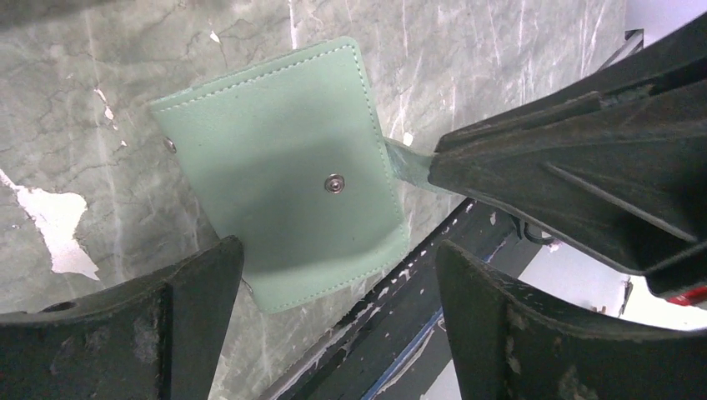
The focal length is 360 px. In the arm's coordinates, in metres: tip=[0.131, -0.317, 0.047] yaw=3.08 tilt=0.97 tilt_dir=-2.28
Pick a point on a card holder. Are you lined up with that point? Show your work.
Card holder: pixel (283, 167)
Spot straight below the gripper: (325, 239)
Gap right in the image ≈ -0.018 m
Gap up in the image ≈ 0.032 m
Image right, in the arm's axes = (cos(yaw), sin(yaw)) = (cos(3.08), sin(3.08)) = (-0.998, 0.062)
Image up, in the arm's axes = (-sin(yaw), cos(yaw)) = (-0.062, -0.998)
Move = gap right · image right + gap up · image up = -0.018 · (-0.998, 0.062) + 0.032 · (-0.062, -0.998) = (0.016, -0.033) m
Target = tip + move = (0.131, -0.317) + (0.016, -0.033) = (0.147, -0.350) m
Length of the move = √(0.016² + (-0.033)²) = 0.037 m
Lined up (within 0.02 m)? 0.037 ≥ 0.02, so no
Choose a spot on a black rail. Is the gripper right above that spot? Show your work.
Black rail: pixel (433, 317)
Spot straight below the gripper: (325, 239)
Gap right in the image ≈ 0.129 m
Gap up in the image ≈ -0.092 m
Image right, in the arm's axes = (cos(yaw), sin(yaw)) = (cos(3.08), sin(3.08)) = (-0.998, 0.062)
Image up, in the arm's axes = (-sin(yaw), cos(yaw)) = (-0.062, -0.998)
Move = gap right · image right + gap up · image up = 0.129 · (-0.998, 0.062) + (-0.092) · (-0.062, -0.998) = (-0.123, 0.100) m
Target = tip + move = (0.131, -0.317) + (-0.123, 0.100) = (0.008, -0.217) m
Length of the move = √((-0.123)² + 0.100²) = 0.159 m
Lined up (within 0.02 m)? 0.159 ≥ 0.02, so no
